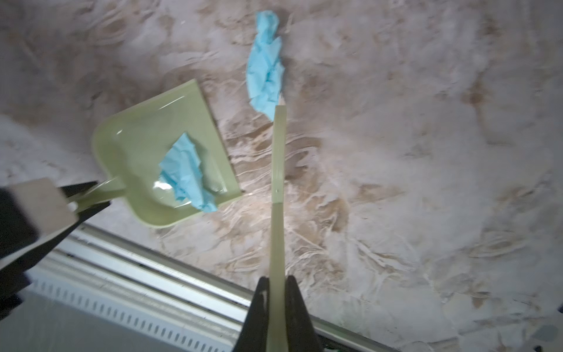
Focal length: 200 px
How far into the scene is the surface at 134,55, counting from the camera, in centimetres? Approx. 21.6 cm
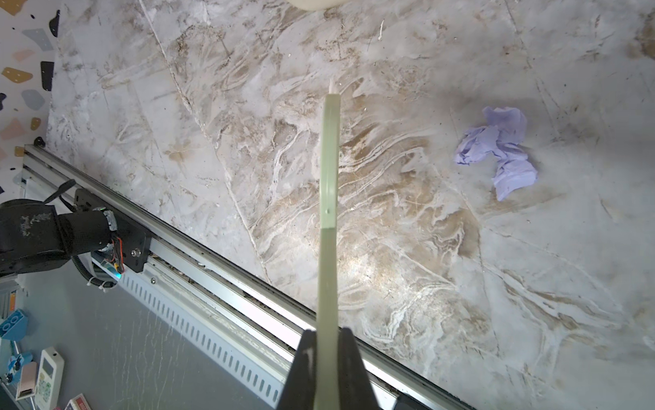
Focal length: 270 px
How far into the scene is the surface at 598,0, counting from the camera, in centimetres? Approx. 21.1 cm
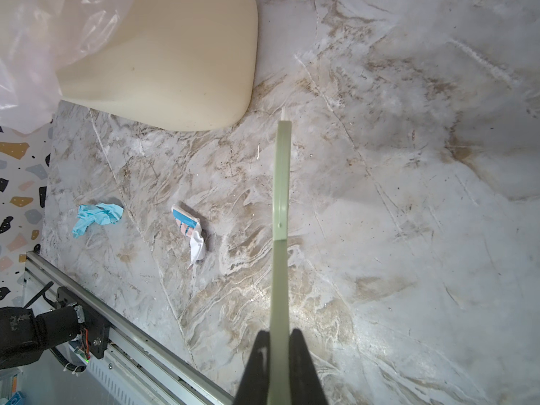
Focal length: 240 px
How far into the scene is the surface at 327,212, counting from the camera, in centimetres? Approx. 26.9 cm
